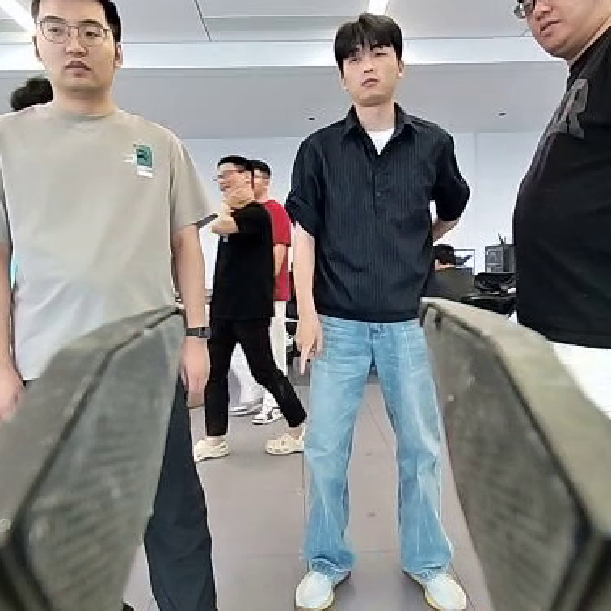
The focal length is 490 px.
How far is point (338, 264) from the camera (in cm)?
130.6
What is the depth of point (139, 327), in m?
0.086
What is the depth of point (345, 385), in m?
1.327
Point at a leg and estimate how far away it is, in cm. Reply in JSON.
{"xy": [401, 364], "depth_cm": 128.8}
